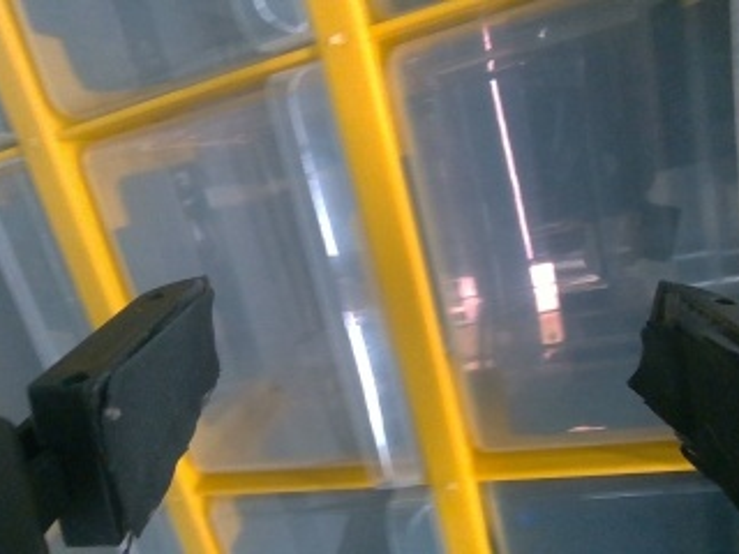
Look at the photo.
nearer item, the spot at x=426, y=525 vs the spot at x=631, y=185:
the spot at x=631, y=185
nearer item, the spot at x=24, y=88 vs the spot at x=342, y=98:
the spot at x=342, y=98
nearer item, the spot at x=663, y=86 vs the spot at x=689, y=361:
the spot at x=689, y=361
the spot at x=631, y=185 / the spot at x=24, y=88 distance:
16.2 centimetres
